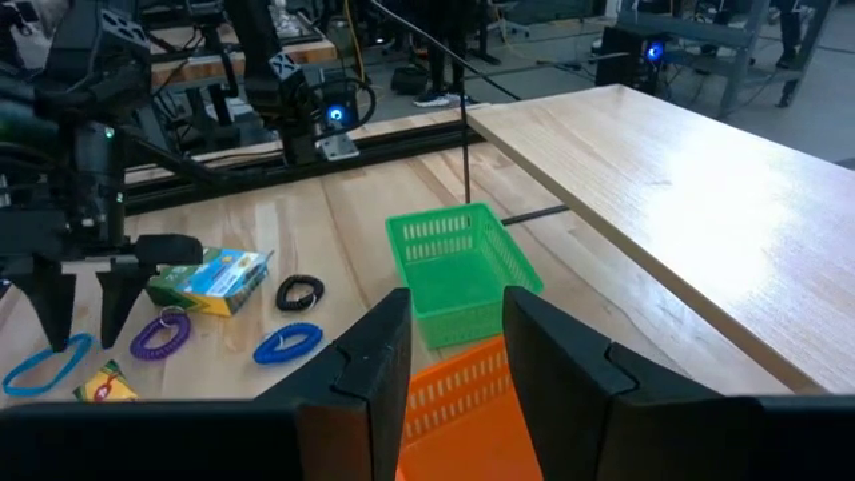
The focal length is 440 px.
Input: Is it false that the box at pixel column 209, row 287 sits right of the photo's centre?
Output: Yes
Input: With the camera turning leftward, would whatever is at the centre of the current view leave the shot later or earlier than the box at pixel column 209, row 287?
Output: Earlier
